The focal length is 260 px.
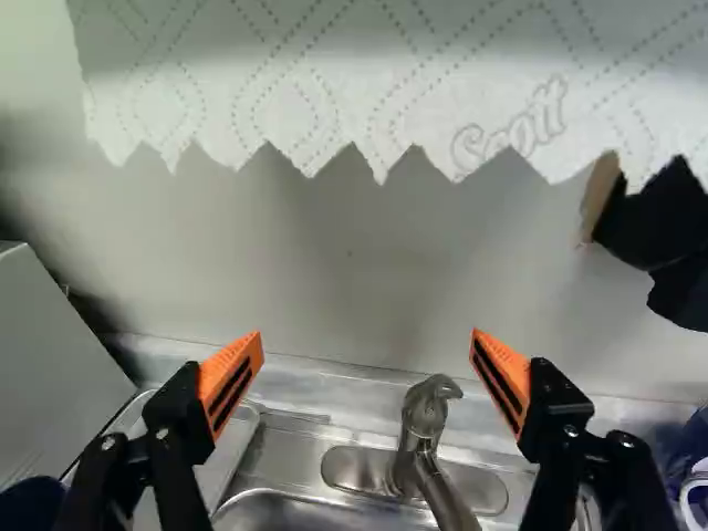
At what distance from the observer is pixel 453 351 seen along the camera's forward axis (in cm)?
37.8

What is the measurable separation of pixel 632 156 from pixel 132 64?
0.466 ft

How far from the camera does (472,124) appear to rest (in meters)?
0.07

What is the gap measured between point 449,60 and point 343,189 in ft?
0.71

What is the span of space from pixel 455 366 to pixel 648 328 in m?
0.23

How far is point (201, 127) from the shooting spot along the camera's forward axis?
78mm

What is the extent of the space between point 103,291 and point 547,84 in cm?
60.9

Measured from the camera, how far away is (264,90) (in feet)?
0.24

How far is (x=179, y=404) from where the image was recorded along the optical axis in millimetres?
104

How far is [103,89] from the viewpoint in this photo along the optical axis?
7.9 centimetres

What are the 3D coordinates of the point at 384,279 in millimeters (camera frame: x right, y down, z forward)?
(26, 4, 328)

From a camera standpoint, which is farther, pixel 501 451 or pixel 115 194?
pixel 501 451

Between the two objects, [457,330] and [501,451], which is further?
[501,451]

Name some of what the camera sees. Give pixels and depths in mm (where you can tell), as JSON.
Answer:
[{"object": "faucet", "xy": [426, 431], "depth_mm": 276}, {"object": "cup", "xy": [31, 503]}]

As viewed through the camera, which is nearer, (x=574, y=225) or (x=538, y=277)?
(x=574, y=225)

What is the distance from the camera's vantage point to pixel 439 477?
245 mm

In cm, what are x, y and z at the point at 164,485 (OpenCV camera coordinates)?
(-6.7, 7.0, 8.6)

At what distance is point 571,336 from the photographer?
1.086ft
